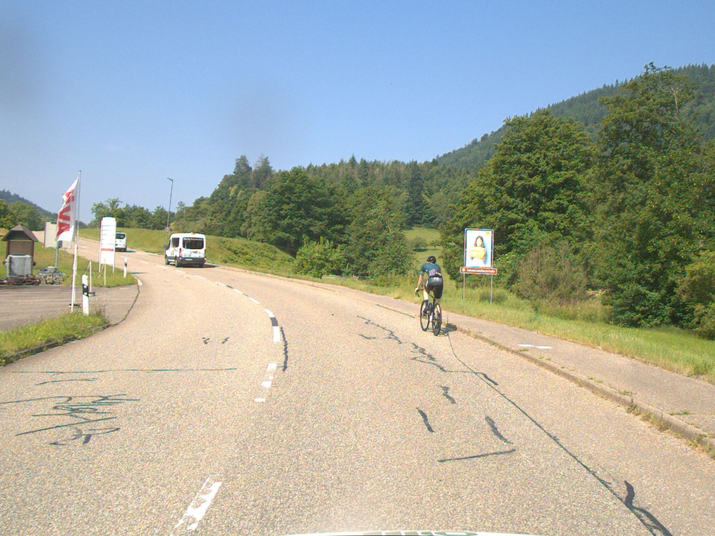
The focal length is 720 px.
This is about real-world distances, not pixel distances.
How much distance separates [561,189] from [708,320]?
3832 centimetres

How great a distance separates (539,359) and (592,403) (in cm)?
309

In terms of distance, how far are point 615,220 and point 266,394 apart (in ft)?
154

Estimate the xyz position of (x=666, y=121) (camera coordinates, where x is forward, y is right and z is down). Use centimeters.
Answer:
(4936, 2145, -970)

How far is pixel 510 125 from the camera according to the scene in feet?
249

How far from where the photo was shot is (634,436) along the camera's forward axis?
6485 mm

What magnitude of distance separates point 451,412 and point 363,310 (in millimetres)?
15020

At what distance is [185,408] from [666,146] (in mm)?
48518

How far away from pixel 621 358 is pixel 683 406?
4.01 m

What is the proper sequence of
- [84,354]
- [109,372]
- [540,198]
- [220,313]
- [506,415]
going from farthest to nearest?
[540,198] → [220,313] → [84,354] → [109,372] → [506,415]

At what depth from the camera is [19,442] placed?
6.48 m

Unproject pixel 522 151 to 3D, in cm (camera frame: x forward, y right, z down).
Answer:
(7389, 1700, -1145)

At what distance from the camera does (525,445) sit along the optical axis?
20.5ft

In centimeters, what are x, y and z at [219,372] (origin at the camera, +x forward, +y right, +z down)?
(1056, -201, 145)

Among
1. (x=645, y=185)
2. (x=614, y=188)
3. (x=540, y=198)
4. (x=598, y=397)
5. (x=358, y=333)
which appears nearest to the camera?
(x=598, y=397)

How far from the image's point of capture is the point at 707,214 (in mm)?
52124

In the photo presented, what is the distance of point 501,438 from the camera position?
6466mm

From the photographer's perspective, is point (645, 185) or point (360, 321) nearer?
point (360, 321)

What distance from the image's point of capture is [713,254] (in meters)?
38.0

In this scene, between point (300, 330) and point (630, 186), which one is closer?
point (300, 330)

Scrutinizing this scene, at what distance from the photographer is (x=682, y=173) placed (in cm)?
4577

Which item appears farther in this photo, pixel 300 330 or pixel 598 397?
pixel 300 330

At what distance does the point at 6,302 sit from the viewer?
83.1 ft
